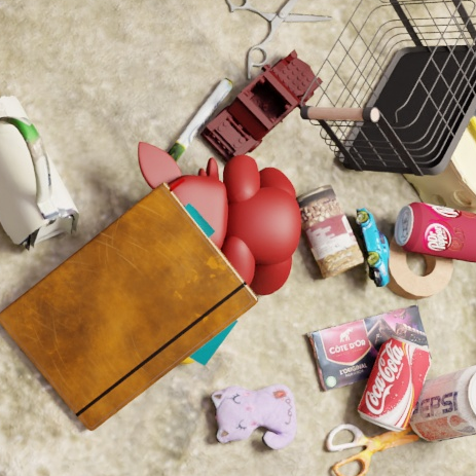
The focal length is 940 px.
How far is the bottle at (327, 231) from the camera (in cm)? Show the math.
Opposite edges: (309, 192), (345, 271)
True span ≈ 10.8 cm
Span in pixels = sqrt((345 - 309)^2 + (271 - 192)^2) = 87 px
Depth = focal length * true span / span in pixels = 940 * 10.8 / 87 = 116.7 cm
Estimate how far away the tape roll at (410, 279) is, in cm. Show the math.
Opposite edges: (388, 260), (450, 280)
True span ≈ 8.3 cm
Span in pixels = sqrt((450 - 388)^2 + (280 - 260)^2) = 65 px
Depth = focal length * true span / span in pixels = 940 * 8.3 / 65 = 120.0 cm
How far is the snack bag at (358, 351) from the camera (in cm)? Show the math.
Opposite edges: (314, 363), (425, 333)
True span ≈ 14.3 cm
Span in pixels = sqrt((425 - 314)^2 + (363 - 333)^2) = 115 px
Depth = focal length * true span / span in pixels = 940 * 14.3 / 115 = 116.9 cm
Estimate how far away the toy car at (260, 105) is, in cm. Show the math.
Opposite edges: (213, 149), (306, 62)
True span ≈ 15.7 cm
Span in pixels = sqrt((306 - 213)^2 + (149 - 62)^2) = 127 px
Depth = focal length * true span / span in pixels = 940 * 15.7 / 127 = 116.2 cm
